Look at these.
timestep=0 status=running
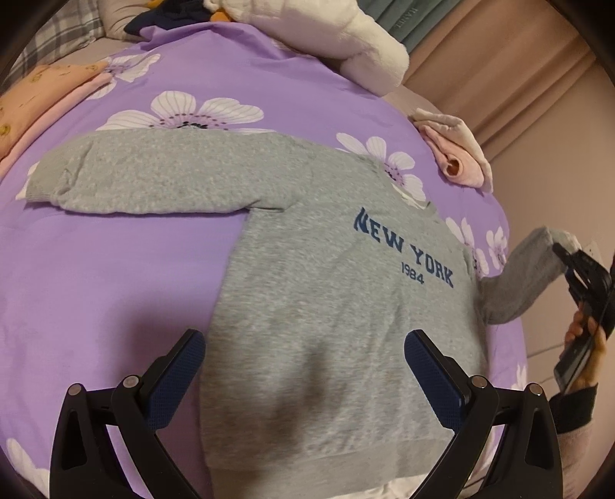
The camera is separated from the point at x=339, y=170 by 329 millimetres.
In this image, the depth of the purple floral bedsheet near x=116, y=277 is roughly 135 millimetres.
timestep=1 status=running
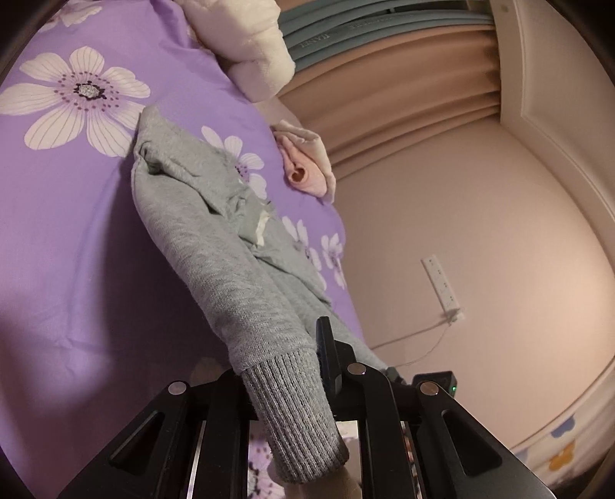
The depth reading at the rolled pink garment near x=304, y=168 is 651 millimetres.
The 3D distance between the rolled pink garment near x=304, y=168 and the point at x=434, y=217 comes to 1056 millimetres.
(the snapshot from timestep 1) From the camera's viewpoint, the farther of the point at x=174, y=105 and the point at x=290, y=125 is the point at x=290, y=125.
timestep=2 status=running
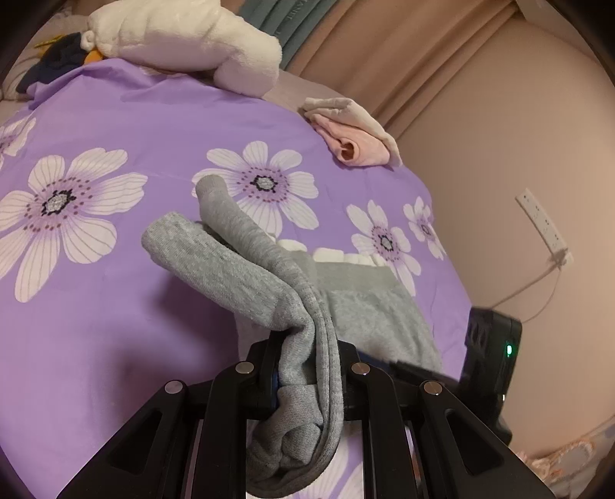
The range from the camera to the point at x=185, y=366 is 169 millimetres.
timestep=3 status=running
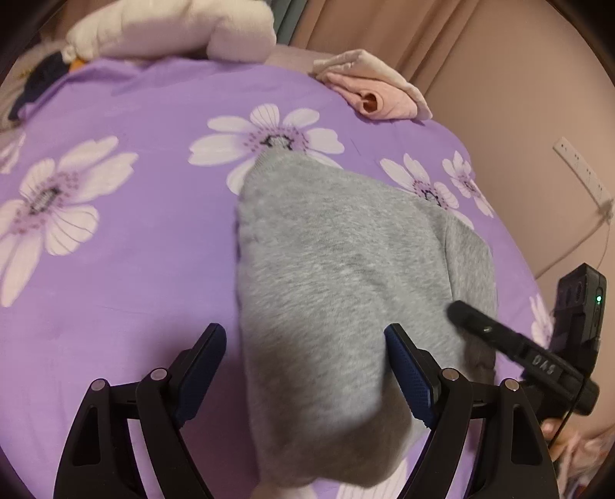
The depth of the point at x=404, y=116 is 474 millimetres.
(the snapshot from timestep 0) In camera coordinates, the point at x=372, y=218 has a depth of 314 millimetres.
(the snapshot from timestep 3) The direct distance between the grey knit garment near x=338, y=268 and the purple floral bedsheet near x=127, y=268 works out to 143 millimetres.
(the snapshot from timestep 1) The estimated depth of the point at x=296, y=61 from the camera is 952 millimetres.
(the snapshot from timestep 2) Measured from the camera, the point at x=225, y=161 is 374 millimetres away.
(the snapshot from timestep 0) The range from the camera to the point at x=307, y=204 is 254 millimetres.
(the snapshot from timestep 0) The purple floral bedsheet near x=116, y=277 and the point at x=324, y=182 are 254 millimetres apart.
